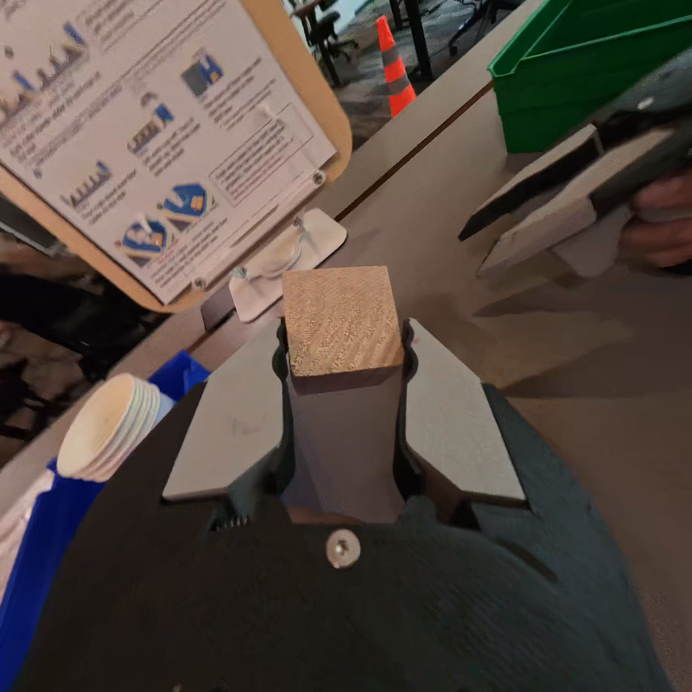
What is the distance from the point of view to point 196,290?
369 millimetres

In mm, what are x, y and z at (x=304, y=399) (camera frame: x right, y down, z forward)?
(-47, 62, 333)

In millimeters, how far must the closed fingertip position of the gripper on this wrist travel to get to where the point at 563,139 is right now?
208

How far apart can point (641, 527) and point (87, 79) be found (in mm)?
565

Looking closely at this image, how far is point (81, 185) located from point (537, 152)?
52.2 cm

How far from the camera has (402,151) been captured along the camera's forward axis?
1.698ft

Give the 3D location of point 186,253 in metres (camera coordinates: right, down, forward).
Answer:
(-0.194, -0.113, 0.354)

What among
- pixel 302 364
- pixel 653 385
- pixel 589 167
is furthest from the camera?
pixel 653 385

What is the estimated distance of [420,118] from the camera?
0.551m

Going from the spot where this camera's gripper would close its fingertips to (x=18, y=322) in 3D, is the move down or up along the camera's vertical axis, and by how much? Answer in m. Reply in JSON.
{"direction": "up", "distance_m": 0.115}

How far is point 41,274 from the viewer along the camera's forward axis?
1.397 meters

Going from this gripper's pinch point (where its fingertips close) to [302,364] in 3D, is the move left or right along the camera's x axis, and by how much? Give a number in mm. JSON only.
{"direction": "left", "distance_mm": 18}

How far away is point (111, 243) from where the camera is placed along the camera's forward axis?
0.331 metres

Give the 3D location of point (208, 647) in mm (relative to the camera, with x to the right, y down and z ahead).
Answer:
(-19, 41, 40)

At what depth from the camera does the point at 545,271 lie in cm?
27.3

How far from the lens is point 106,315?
1.696m

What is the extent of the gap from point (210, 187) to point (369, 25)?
6.372 meters

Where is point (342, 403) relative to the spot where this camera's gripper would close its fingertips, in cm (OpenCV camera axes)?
(-0.3, 7.5, 15.3)

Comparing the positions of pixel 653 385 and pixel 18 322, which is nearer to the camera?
pixel 653 385

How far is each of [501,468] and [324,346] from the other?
7.7cm

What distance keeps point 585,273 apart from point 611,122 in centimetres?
9.1

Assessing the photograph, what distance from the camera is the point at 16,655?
229mm

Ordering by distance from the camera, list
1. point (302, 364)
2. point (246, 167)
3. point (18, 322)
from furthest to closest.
point (18, 322) → point (246, 167) → point (302, 364)

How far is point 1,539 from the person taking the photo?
0.500 meters

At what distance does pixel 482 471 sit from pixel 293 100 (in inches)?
16.40

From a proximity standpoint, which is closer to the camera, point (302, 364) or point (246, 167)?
point (302, 364)

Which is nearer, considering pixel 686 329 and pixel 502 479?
pixel 502 479
